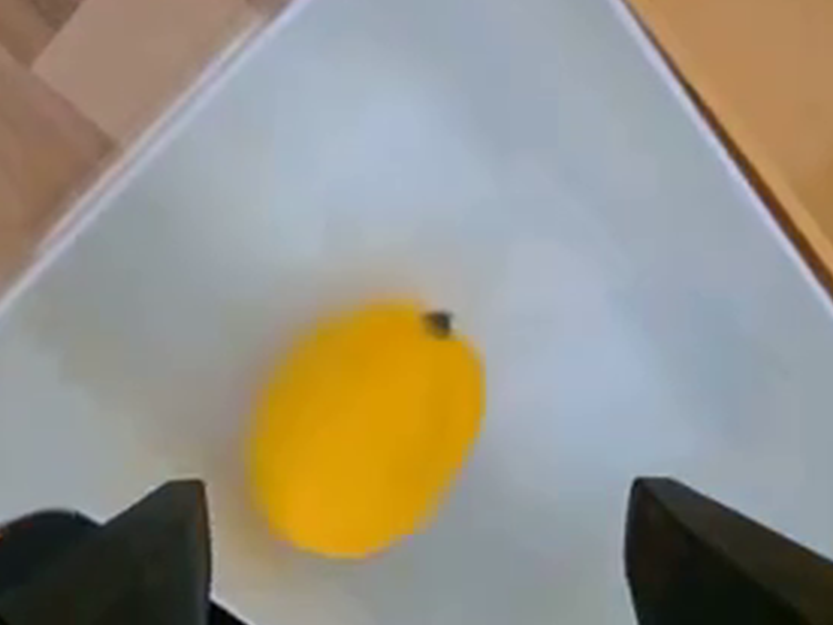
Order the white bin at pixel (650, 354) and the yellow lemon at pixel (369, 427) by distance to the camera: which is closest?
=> The yellow lemon
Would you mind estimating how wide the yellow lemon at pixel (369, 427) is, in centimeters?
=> Approximately 5.1 centimeters
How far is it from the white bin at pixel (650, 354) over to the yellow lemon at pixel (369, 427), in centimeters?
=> Approximately 9.0 centimeters
